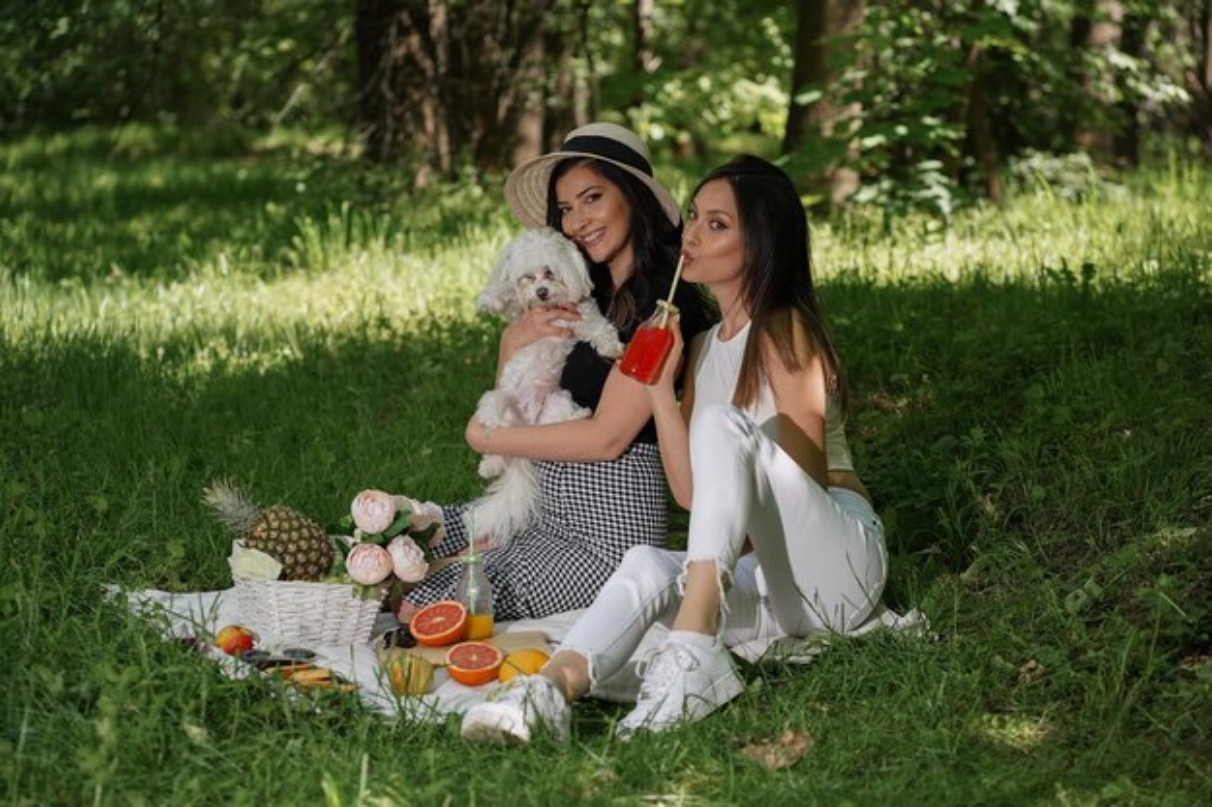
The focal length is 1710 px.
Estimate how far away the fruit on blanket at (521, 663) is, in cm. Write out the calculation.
Edges: (499, 669), (550, 657)
Physical span ≈ 13.3 cm
Span in pixels = √((550 - 499)² + (669 - 657)²) = 52 px
Depth = focal length · physical span / span in pixels = 1710 · 13.3 / 52 = 437.4 cm
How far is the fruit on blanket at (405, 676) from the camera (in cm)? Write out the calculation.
Edges: (382, 669), (435, 669)
Physical span ≈ 12.8 cm
Span in pixels = 435 - 382 = 53 px
Depth = focal length · physical span / span in pixels = 1710 · 12.8 / 53 = 413.0 cm
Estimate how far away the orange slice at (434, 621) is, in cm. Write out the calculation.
Edges: (408, 623), (467, 623)
Physical span ≈ 15.6 cm
Span in pixels = 467 - 408 = 59 px
Depth = focal length · physical span / span in pixels = 1710 · 15.6 / 59 = 452.1 cm
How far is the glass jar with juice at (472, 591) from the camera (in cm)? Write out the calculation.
Edges: (469, 554), (478, 640)
Physical span ≈ 23.7 cm
Span in pixels = √((478 - 469)² + (640 - 554)²) = 86 px
Depth = focal length · physical span / span in pixels = 1710 · 23.7 / 86 = 471.2 cm
